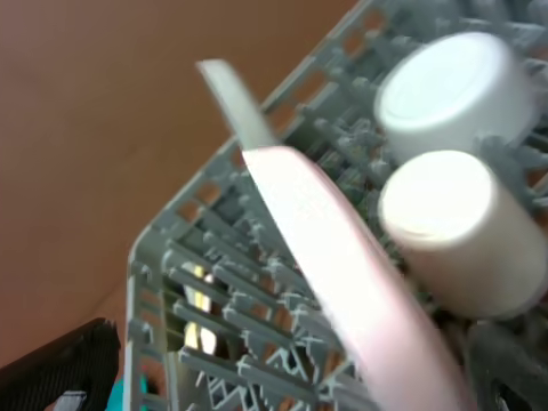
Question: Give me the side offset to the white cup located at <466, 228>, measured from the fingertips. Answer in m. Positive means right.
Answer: 0.078

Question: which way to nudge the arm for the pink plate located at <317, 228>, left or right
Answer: right

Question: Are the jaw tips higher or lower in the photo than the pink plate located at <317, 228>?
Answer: lower

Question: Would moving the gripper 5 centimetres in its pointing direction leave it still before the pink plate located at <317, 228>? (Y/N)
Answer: Y

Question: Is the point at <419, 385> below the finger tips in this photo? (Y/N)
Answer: Y

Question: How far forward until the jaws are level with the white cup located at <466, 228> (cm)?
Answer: 7.4

